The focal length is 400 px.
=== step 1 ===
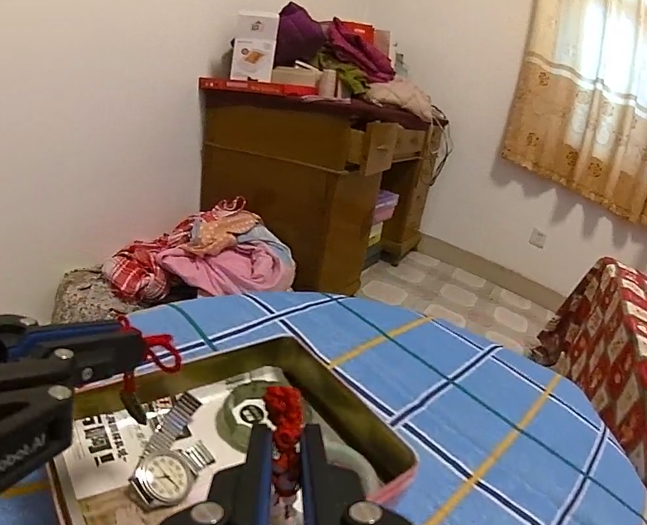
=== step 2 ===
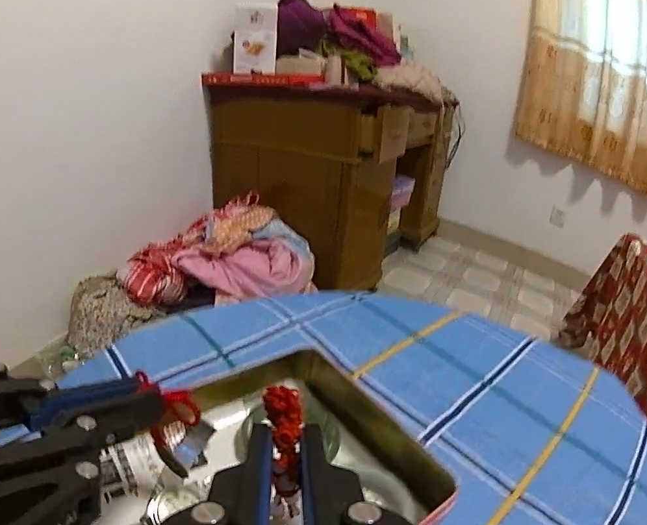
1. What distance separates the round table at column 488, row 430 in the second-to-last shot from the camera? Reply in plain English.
0.295 m.
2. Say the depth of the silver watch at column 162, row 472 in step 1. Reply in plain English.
Close to 0.201 m.
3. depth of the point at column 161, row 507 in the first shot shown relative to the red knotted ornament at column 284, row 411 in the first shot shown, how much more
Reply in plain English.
Around 0.080 m, I think.
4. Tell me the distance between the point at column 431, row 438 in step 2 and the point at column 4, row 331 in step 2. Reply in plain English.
I'd say 1.148 m.
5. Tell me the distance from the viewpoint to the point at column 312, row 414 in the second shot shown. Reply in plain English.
That's 0.259 m.
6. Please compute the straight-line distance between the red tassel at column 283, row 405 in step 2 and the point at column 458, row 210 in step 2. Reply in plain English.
Just about 2.268 m.
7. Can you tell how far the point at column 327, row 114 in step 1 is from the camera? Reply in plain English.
I'd say 1.142 m.
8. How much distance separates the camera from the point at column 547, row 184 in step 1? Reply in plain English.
It's 1.868 m away.
